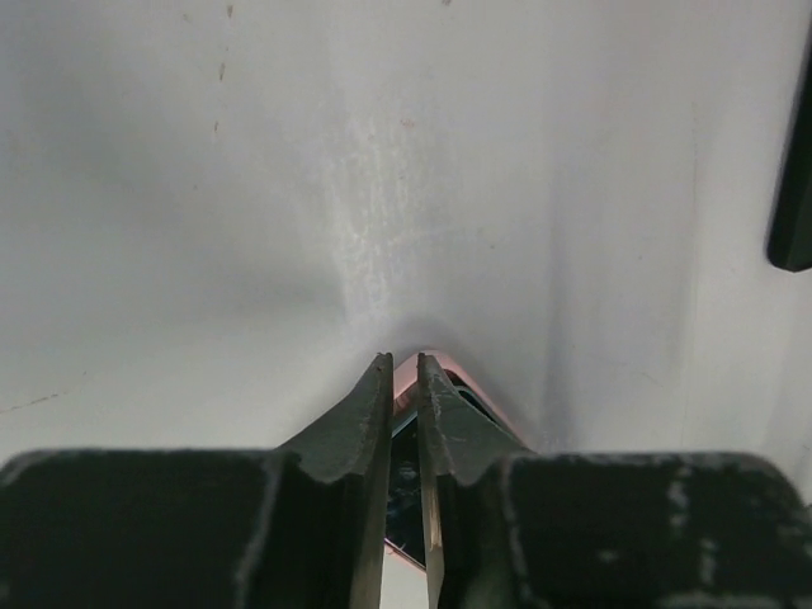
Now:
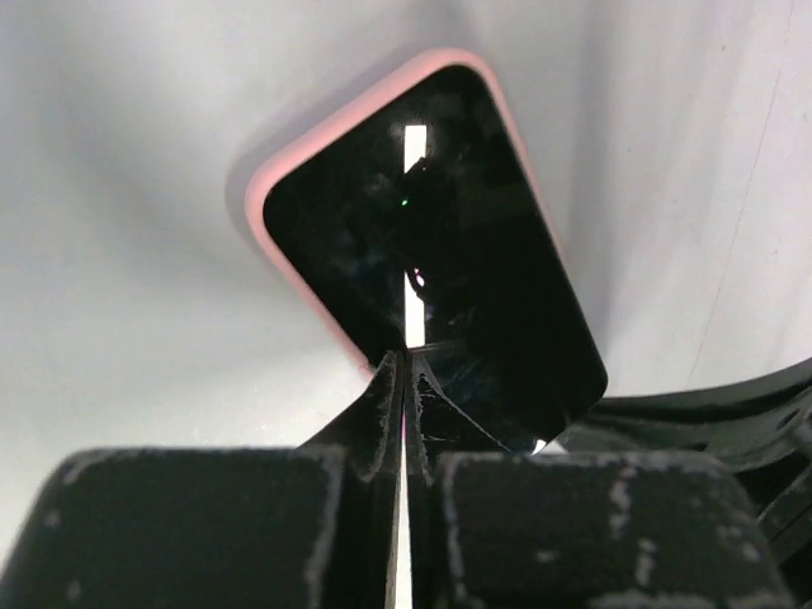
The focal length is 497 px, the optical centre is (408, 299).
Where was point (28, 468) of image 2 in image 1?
out of view
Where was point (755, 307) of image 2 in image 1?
[729, 415]
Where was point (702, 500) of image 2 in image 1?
on the gripper
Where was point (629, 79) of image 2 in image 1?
[571, 315]
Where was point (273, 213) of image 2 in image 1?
moved
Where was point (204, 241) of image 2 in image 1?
hidden
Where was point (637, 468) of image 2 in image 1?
on the gripper
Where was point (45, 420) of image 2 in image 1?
out of view
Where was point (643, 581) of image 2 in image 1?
on the gripper
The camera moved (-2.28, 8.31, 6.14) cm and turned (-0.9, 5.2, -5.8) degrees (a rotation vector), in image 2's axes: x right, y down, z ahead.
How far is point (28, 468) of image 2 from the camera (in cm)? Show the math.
Same point in image 1: out of view, so can't triangulate
Depth ≈ 12.7 cm
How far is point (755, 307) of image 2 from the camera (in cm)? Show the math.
Same point in image 1: (729, 415)
Lens distortion: small
With the camera's turn undone = (729, 415) rotated by (0.9, -5.2, 5.8) degrees = (655, 429)
Disparity in y = 429 - 307 = 122 px
Pixels from centre = 429 - 299 = 130 px
Depth = (focal length · move down - pixels from centre · move ahead) / disparity = (497 · 8.31 - 130 · 6.14) / 122 = (4130.07 - 798.2) / 122 = 3331.87 / 122 = 27.3 cm
